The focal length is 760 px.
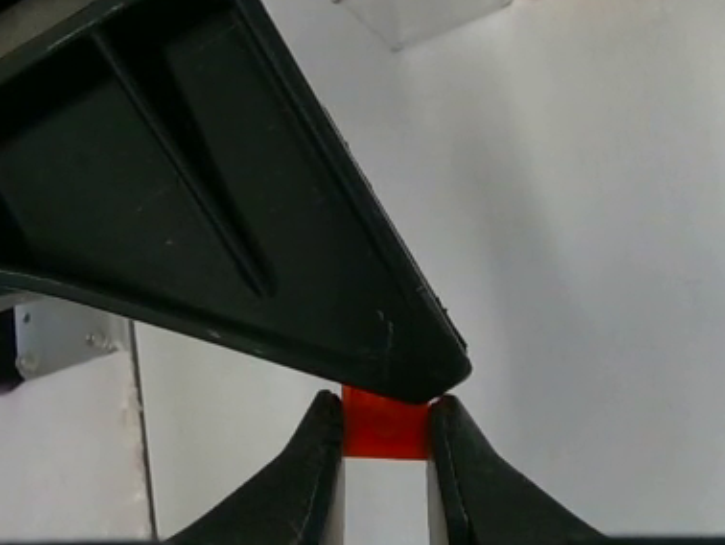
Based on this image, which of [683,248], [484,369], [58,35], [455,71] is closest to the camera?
[58,35]

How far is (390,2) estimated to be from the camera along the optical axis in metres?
0.379

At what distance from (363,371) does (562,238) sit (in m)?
0.256

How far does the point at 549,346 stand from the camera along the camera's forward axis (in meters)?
0.354

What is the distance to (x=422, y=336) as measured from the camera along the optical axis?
0.413 ft

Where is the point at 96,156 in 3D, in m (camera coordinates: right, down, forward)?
(-0.044, -0.019, 0.127)

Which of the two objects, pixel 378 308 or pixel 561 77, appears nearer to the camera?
pixel 378 308

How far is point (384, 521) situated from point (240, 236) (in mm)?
281

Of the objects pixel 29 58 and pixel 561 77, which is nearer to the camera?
pixel 29 58

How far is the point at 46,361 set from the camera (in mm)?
484

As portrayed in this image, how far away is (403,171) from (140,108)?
29.1 centimetres

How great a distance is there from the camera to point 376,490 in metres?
0.379

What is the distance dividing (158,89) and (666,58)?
0.301 meters

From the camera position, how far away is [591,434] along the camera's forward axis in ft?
1.108

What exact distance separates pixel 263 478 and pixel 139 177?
5.6 cm

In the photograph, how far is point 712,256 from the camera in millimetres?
330

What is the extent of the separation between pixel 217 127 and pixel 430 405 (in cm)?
6.0

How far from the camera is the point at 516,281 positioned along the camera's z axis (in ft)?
1.207

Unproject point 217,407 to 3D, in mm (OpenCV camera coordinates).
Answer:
(-82, 77, 431)

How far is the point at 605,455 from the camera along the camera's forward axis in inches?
13.11

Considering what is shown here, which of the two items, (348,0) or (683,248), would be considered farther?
(348,0)

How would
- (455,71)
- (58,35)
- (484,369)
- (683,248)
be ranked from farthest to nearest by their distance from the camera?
(455,71), (484,369), (683,248), (58,35)

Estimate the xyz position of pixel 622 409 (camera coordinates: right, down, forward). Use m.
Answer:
(0.118, 0.062, 0.334)
